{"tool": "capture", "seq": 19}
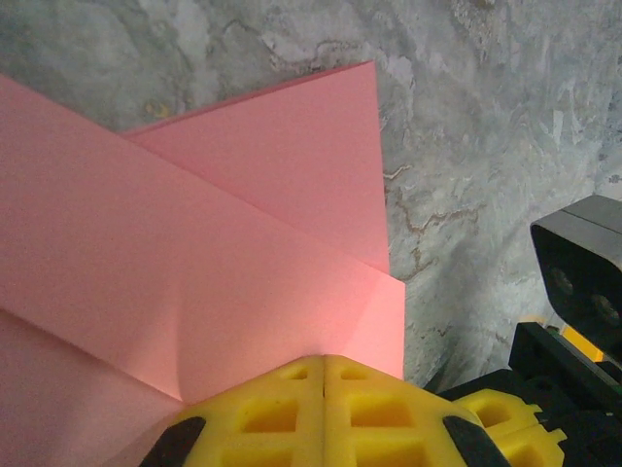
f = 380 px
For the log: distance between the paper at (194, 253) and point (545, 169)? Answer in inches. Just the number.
9.8
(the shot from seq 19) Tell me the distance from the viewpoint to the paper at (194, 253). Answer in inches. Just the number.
2.5
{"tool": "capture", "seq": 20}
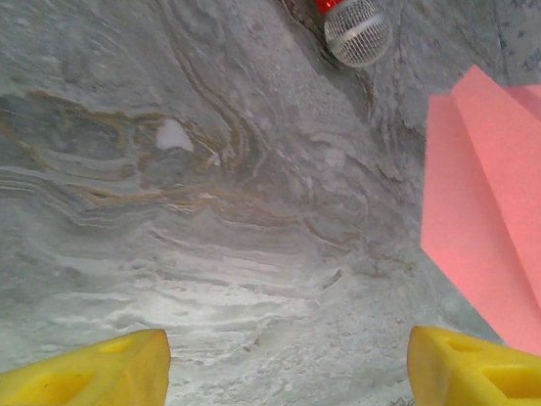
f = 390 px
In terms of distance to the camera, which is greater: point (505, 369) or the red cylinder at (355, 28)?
red cylinder at (355, 28)
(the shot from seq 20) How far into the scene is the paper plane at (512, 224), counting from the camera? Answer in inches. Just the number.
8.2
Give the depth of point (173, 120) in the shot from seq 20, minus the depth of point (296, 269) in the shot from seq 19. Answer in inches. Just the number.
5.2
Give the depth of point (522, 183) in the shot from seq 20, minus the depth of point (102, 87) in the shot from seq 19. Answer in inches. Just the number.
6.1
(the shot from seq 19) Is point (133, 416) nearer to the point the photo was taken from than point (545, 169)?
Yes
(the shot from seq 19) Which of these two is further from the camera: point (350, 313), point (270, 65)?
point (350, 313)
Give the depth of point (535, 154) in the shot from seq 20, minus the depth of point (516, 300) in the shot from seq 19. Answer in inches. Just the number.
-2.2
